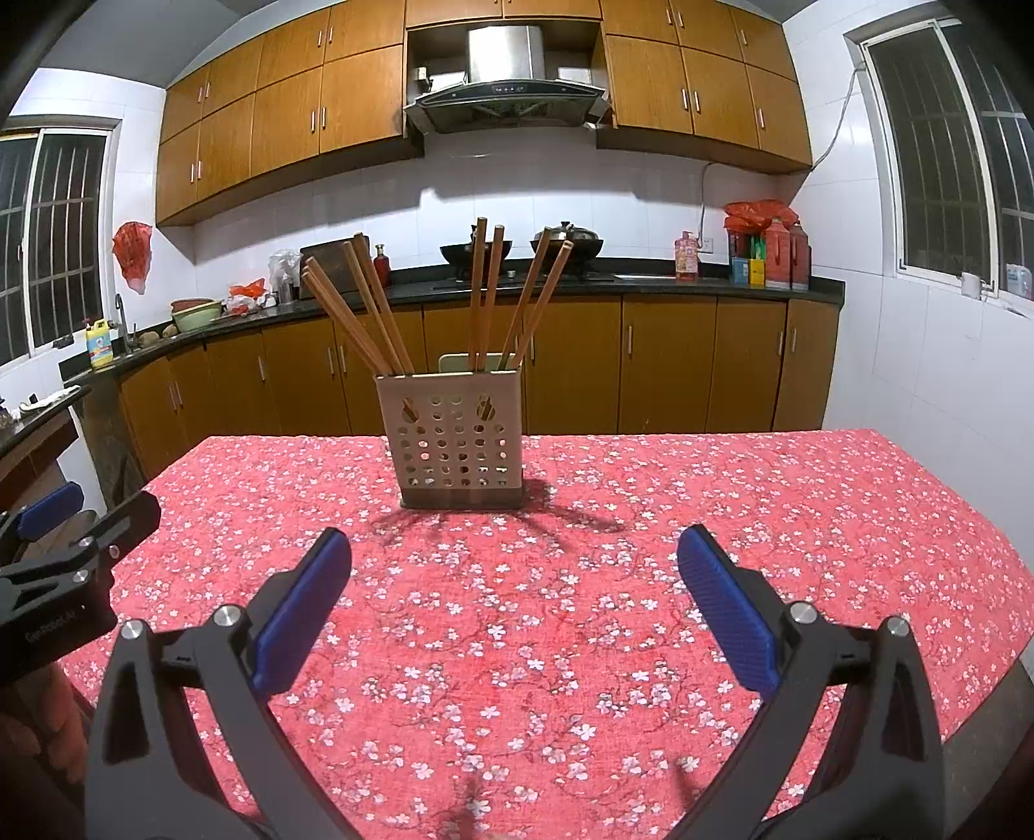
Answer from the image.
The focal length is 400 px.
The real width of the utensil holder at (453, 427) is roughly 4.9 inches.
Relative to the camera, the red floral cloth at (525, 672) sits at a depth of 8.5 inches.
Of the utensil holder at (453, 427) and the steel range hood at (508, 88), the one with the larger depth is the steel range hood.
